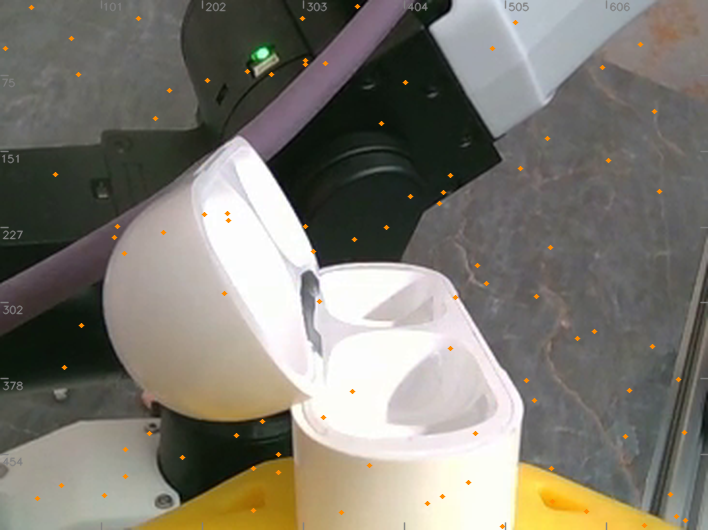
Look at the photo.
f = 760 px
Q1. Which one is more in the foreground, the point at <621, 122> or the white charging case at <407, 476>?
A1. white charging case at <407, 476>

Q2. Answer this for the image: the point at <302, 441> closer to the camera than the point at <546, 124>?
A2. Yes.

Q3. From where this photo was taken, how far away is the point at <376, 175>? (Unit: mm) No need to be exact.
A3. 171

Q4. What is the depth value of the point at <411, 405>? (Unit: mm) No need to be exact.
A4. 68

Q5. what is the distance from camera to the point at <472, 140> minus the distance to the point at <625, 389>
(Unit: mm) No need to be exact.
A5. -274

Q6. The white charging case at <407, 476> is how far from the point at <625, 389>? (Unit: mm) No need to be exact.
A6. 438

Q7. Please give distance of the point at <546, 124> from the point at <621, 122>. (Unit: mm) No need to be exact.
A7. 75

